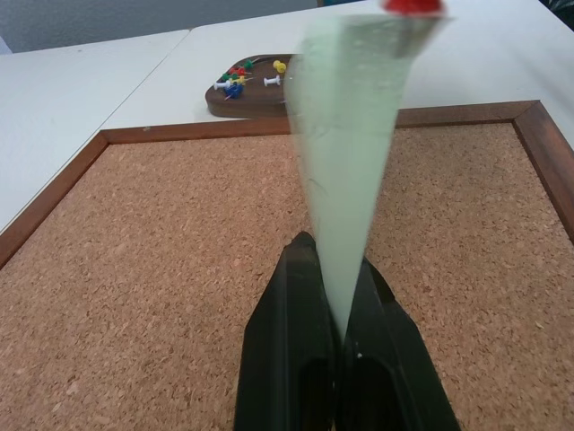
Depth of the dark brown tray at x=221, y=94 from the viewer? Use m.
0.283 metres
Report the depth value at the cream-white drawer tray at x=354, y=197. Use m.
not in frame
